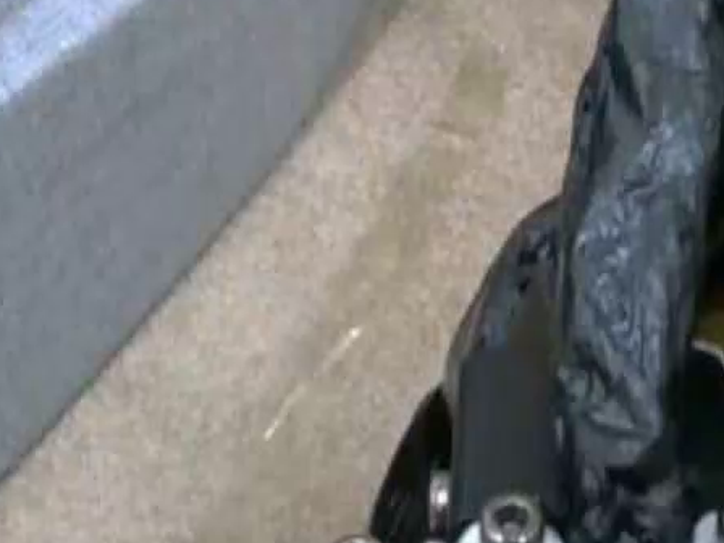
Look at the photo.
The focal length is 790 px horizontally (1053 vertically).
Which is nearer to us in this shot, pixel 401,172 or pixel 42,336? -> pixel 42,336
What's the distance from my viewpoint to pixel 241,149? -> about 0.558 m
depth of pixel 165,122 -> about 0.481 m
